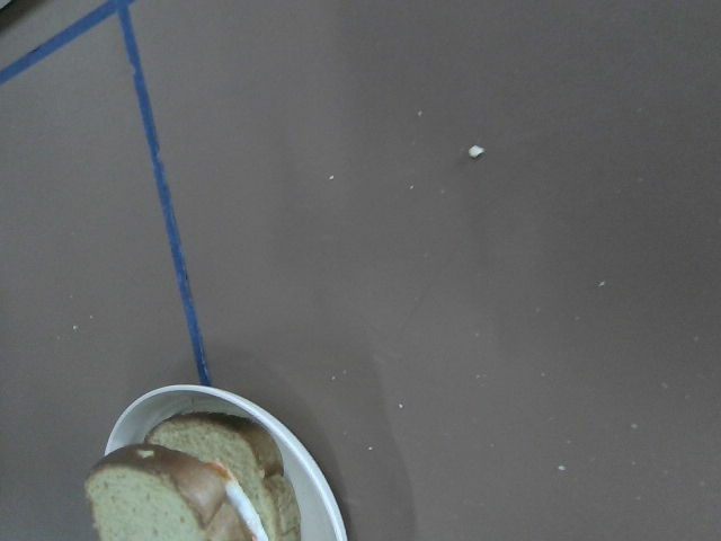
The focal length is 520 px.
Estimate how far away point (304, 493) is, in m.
0.328
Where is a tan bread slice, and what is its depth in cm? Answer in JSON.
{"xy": [237, 442], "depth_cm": 32.0}
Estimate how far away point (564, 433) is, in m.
0.258
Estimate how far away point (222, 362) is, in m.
0.349
